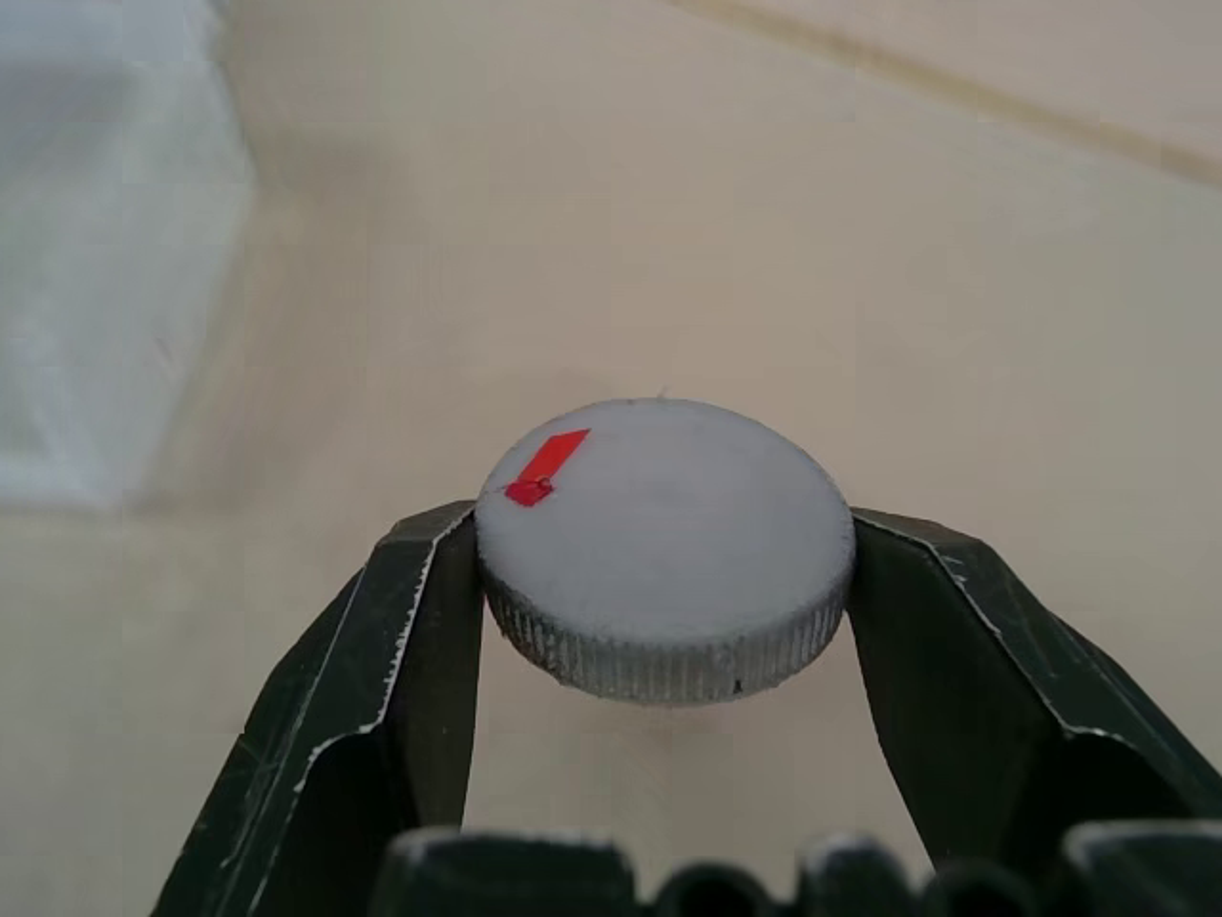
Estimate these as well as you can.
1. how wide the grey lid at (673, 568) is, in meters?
Roughly 0.04m.
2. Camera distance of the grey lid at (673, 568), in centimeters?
Roughly 9cm.
